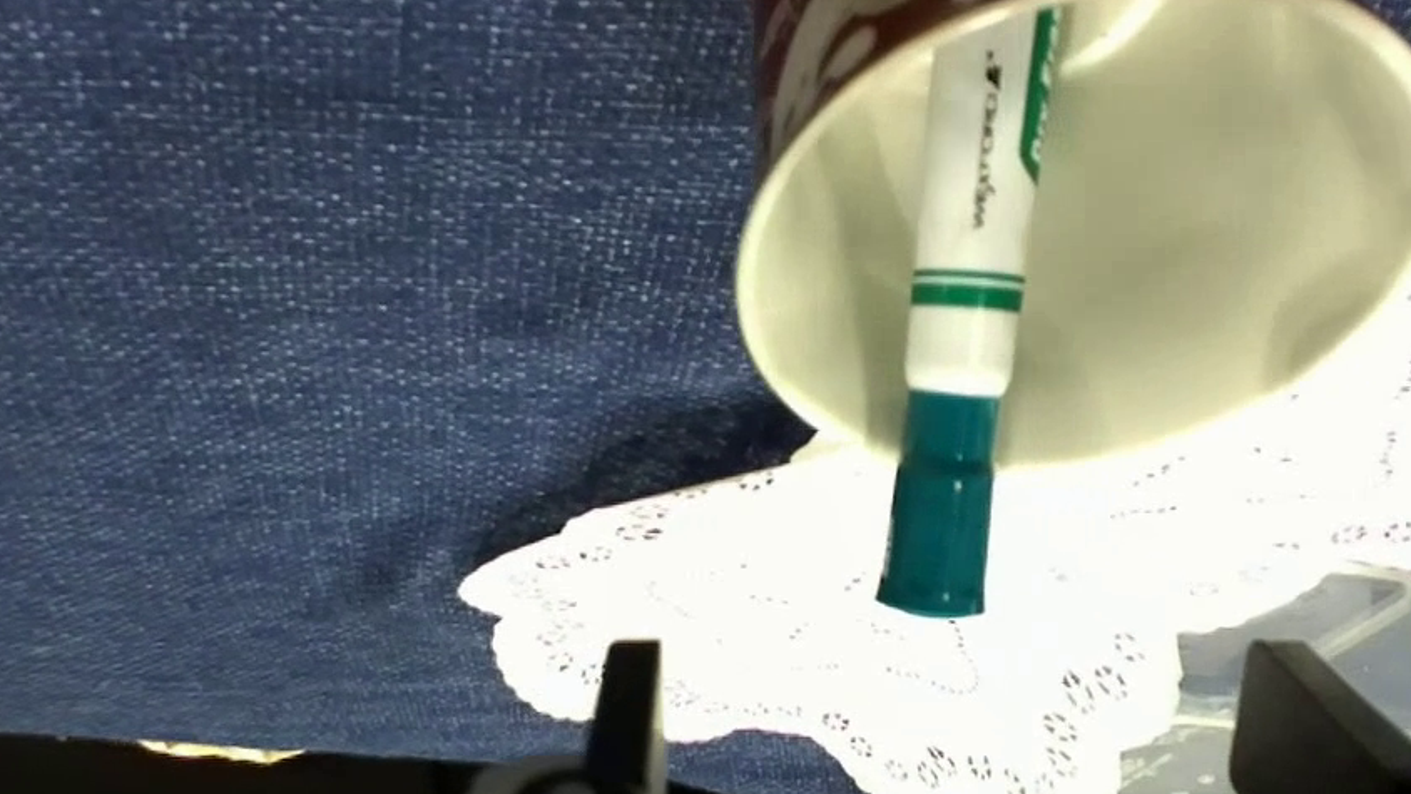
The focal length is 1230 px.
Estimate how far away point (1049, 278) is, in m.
0.201
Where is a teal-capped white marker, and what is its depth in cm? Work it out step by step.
Position in the image: (988, 97)
Endpoints: (911, 303), (1019, 317)
Span in the image = √((1019 - 911)² + (317 - 303)²) = 109 px
Physical span ≈ 1.6 cm
Distance = focal length × physical span / span in the image = 1230 × 1.6 / 109 = 18.1 cm
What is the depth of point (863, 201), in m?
0.181
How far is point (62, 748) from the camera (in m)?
0.754
